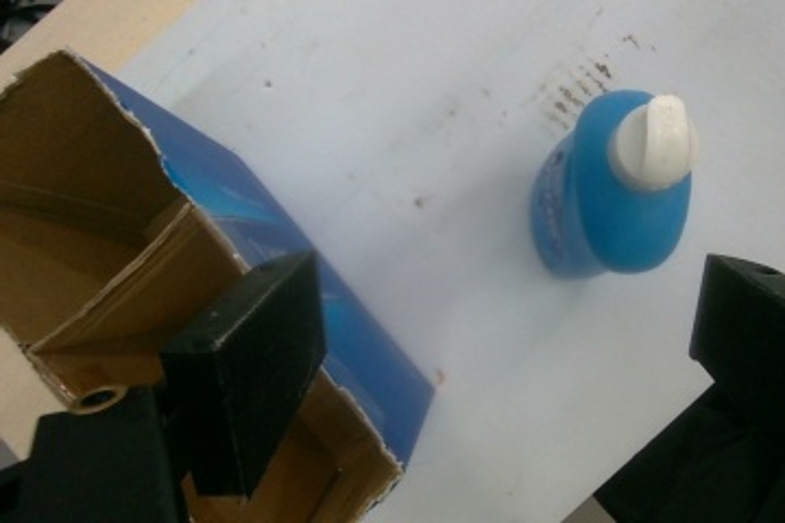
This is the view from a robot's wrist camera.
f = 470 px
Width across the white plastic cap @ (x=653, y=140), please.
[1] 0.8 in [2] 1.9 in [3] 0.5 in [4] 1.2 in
4
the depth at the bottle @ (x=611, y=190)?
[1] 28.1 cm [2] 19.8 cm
2
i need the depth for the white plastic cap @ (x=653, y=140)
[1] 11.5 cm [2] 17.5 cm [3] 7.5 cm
2
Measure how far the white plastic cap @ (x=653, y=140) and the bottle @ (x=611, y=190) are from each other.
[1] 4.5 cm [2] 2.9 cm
2
